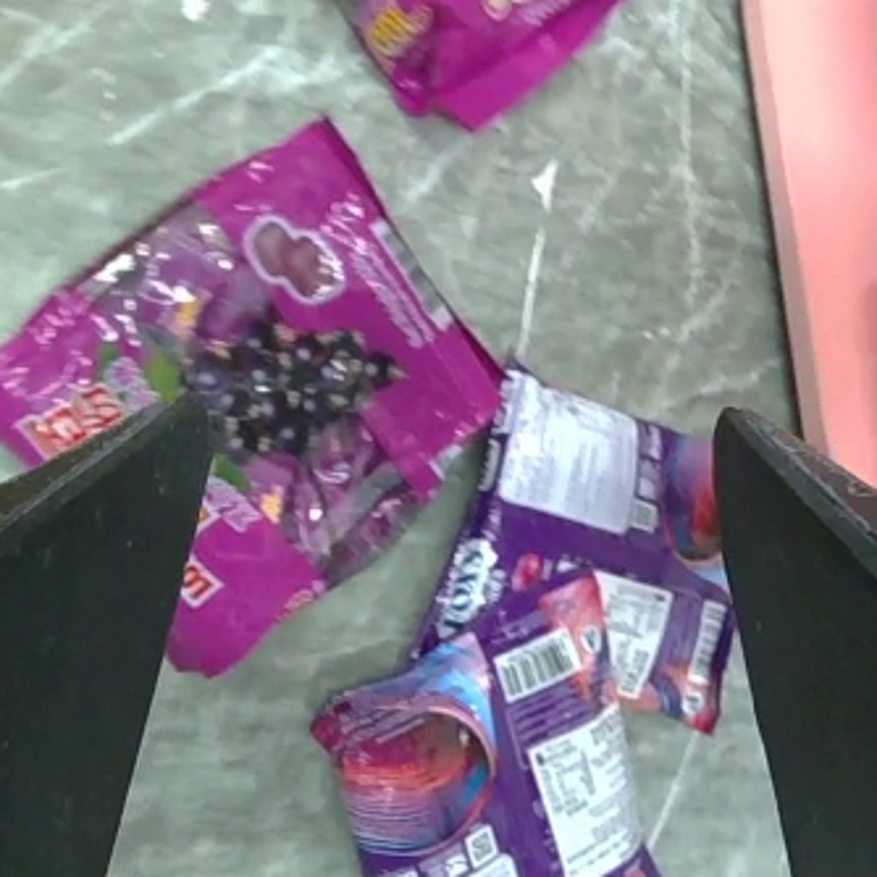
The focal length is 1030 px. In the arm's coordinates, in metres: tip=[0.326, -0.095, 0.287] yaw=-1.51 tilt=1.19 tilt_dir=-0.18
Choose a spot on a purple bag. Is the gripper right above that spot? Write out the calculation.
Purple bag: at (594, 547)
Spot straight below the gripper: (111, 498)
Gap right in the image ≈ 0.193 m
Gap up in the image ≈ -0.015 m
Image right, in the arm's axes = (cos(yaw), sin(yaw)) = (cos(-1.51), sin(-1.51)) = (0.061, -0.998)
Image up, in the arm's axes = (-sin(yaw), cos(yaw)) = (0.998, 0.061)
Move = gap right × image right + gap up × image up = 0.193 × (0.061, -0.998) + (-0.015) × (0.998, 0.061) = (-0.003, -0.194) m
New position = tip + move = (0.326, -0.095) + (-0.003, -0.194) = (0.323, -0.289) m
Length of the move = √((-0.003)² + (-0.194)²) = 0.194 m
Lined up (within 0.02 m)? 0.194 ≥ 0.02, so no
